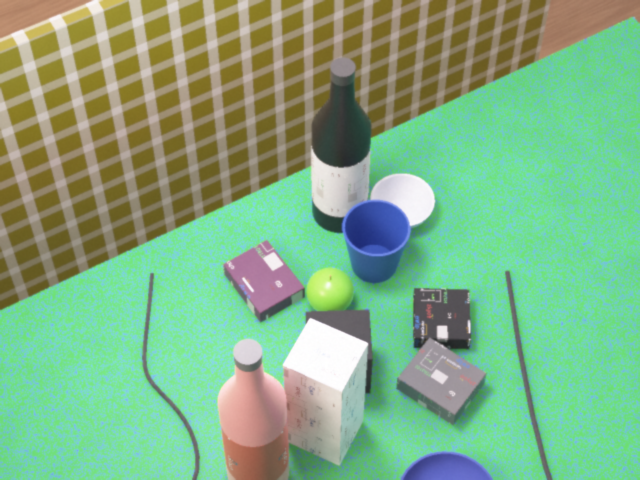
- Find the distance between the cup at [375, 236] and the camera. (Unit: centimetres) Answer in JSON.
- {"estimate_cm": 184}
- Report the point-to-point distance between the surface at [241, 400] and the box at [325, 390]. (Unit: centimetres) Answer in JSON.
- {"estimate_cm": 11}
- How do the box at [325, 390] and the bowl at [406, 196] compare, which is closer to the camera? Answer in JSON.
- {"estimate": "box"}
